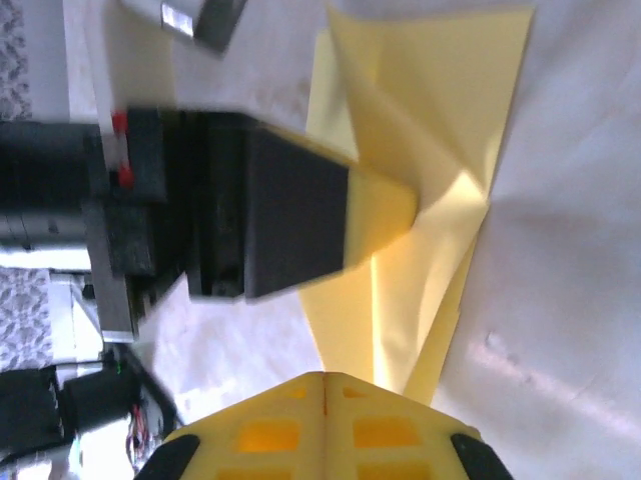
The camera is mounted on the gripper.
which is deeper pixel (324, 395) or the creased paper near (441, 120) the creased paper near (441, 120)
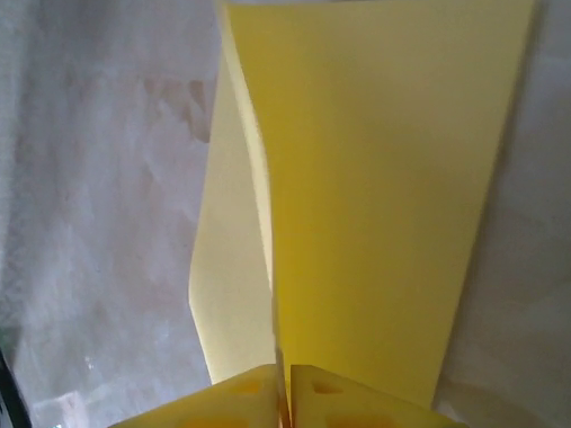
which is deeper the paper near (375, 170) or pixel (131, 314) pixel (131, 314)
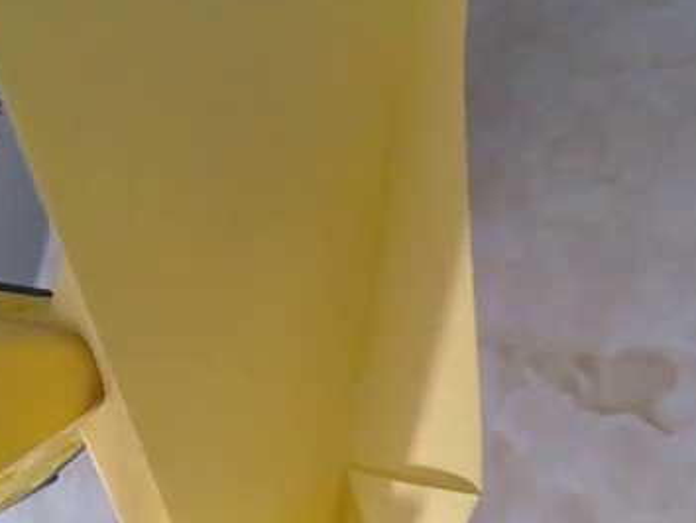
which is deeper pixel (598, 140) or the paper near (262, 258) pixel (598, 140)
